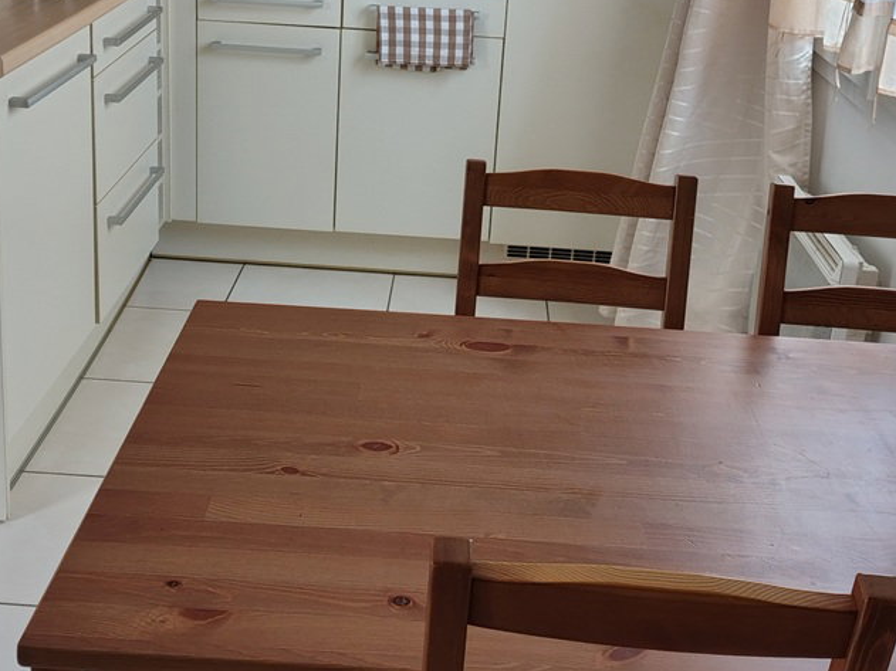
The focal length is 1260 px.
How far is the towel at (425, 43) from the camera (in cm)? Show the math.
Edge pixels: (376, 39), (474, 39)
Physical size ≈ 27.0 cm
Apparent size = 474 - 376 = 98 px
Distance = focal length × physical size / apparent size = 1260 × 27.0 / 98 = 347.1 cm
